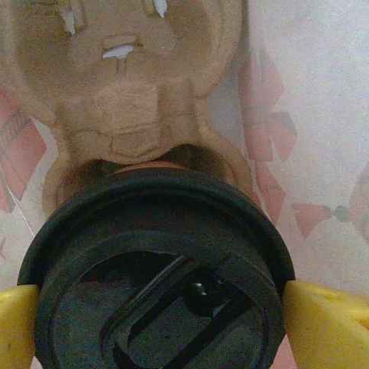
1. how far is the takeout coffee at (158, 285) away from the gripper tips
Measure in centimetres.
1.7 cm
